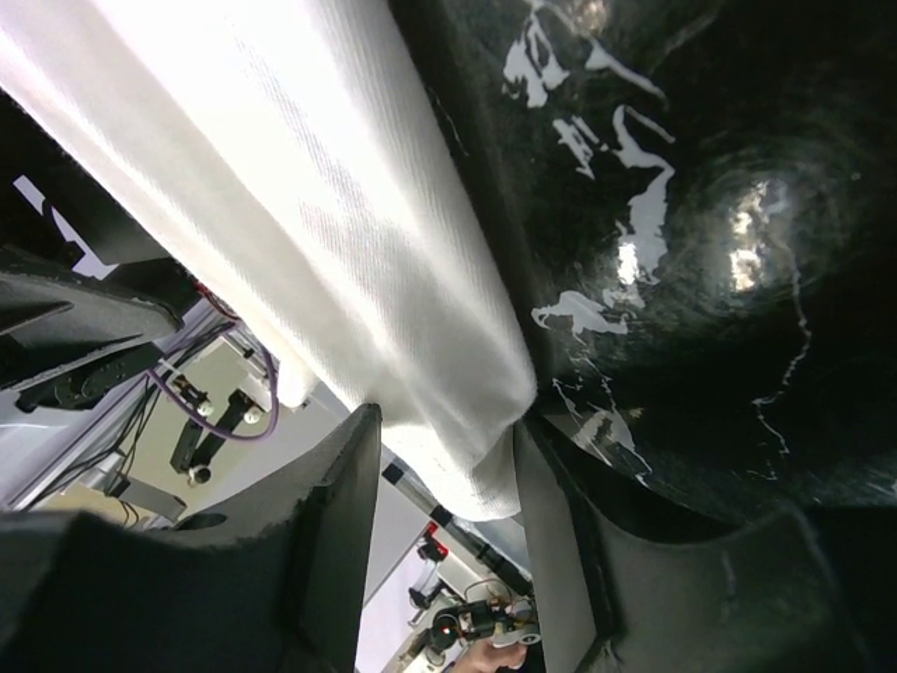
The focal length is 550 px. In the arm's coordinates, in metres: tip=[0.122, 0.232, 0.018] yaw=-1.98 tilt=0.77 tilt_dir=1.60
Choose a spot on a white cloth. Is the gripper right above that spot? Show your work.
White cloth: pixel (262, 132)
Where the gripper would land: (447, 413)
Offset right in the image ≈ -0.039 m
Offset up in the image ≈ 0.076 m
Image right, in the arm's axes = (cos(yaw), sin(yaw)) = (cos(-1.98), sin(-1.98)) = (-0.398, -0.917)
Image up, in the arm's axes = (-sin(yaw), cos(yaw)) = (0.917, -0.398)
Move = offset right * image right + offset up * image up = -0.039 * (-0.398, -0.917) + 0.076 * (0.917, -0.398) = (0.085, 0.006) m
Goal = tip + move = (0.122, 0.232) + (0.085, 0.006) = (0.207, 0.238) m
Length of the move = sqrt(0.085^2 + 0.006^2) = 0.085 m
Lined up (within 0.02 m)? 0.085 >= 0.02, so no
